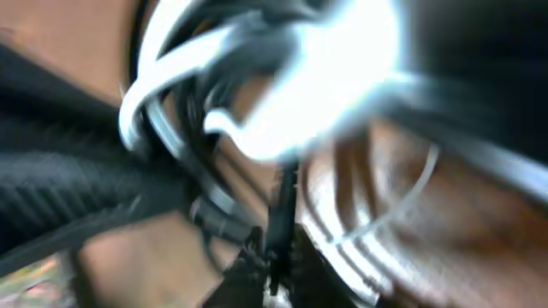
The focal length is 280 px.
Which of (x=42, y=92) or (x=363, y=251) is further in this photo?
(x=363, y=251)

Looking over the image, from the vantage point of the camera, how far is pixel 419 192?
0.378ft

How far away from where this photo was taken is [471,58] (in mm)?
92

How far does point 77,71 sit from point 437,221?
439 millimetres

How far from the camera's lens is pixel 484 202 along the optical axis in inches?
3.99

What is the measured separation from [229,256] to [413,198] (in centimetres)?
13.0

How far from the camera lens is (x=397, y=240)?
12.2cm

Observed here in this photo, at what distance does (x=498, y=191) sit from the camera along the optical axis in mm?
99

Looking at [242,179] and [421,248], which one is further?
[242,179]

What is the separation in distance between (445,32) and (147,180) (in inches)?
4.30

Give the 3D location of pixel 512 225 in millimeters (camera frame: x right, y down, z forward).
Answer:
(85, 26, 97)

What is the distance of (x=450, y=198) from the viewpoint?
0.108 m

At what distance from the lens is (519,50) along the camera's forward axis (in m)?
0.085

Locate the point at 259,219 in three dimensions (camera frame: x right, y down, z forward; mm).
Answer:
(-7, 41, 172)

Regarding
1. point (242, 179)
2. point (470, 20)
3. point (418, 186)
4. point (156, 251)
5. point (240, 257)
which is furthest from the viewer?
point (156, 251)

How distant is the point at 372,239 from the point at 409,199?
26mm

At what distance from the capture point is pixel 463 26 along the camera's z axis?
0.093 metres

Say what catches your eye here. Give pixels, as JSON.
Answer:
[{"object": "black strand", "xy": [282, 205]}]
